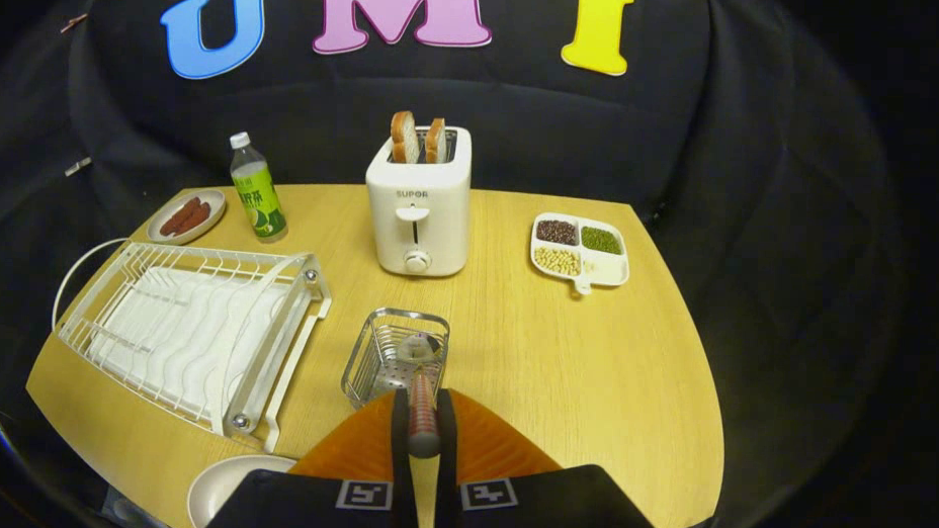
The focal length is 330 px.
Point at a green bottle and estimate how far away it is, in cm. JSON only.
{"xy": [249, 170], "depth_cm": 41.5}
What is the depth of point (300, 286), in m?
0.34
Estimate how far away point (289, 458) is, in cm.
24.2
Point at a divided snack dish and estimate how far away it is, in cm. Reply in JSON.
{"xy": [564, 256], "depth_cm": 43.3}
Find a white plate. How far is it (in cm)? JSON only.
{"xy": [208, 195], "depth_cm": 60.9}
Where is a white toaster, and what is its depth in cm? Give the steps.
Location: (420, 192)
Edge pixels: (371, 199), (470, 202)
Apparent span = sqrt((470 - 371)^2 + (202 - 199)^2) = 99 px
True span: about 11.0 cm
Distance from the camera = focal length * true span / apparent span = 330 * 11.0 / 99 = 36.7 cm
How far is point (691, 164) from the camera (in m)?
0.58
